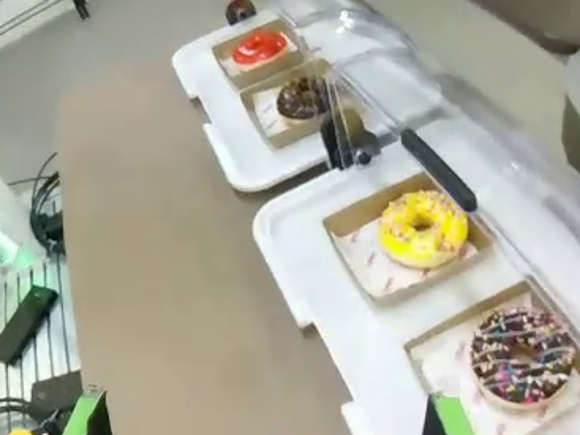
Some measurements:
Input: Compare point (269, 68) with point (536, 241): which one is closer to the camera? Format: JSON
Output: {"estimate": "point (536, 241)"}
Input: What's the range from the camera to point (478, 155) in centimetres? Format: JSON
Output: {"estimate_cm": 45}
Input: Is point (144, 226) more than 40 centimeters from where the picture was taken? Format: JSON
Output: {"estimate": true}
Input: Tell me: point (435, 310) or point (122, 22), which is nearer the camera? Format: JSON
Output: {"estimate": "point (435, 310)"}
